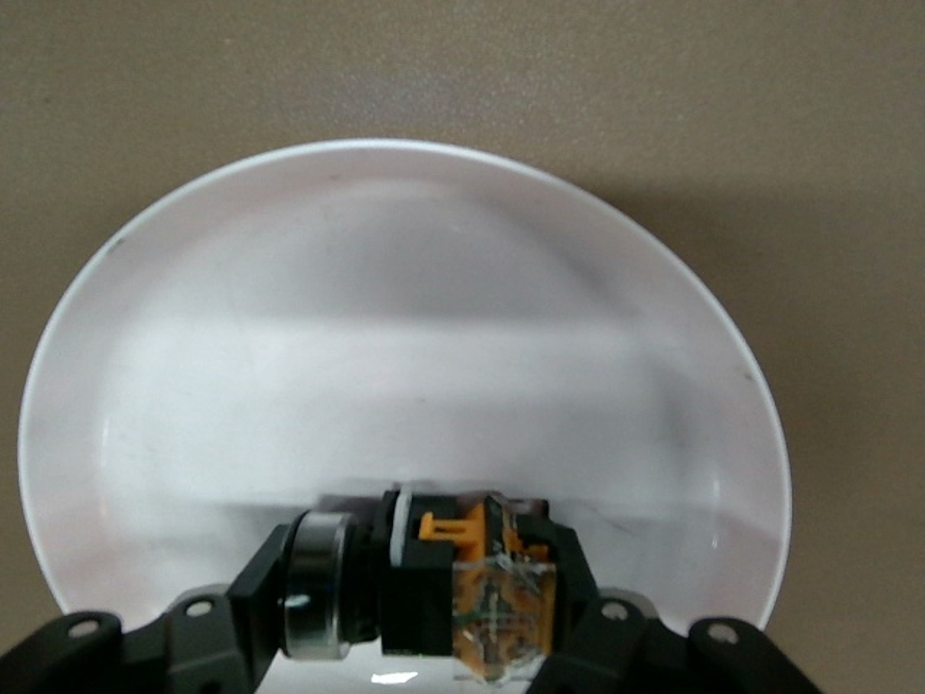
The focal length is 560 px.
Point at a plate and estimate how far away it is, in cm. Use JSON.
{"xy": [328, 321], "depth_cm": 13.9}
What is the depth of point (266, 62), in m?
0.125
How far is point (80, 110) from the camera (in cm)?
13.1
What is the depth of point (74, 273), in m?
0.143
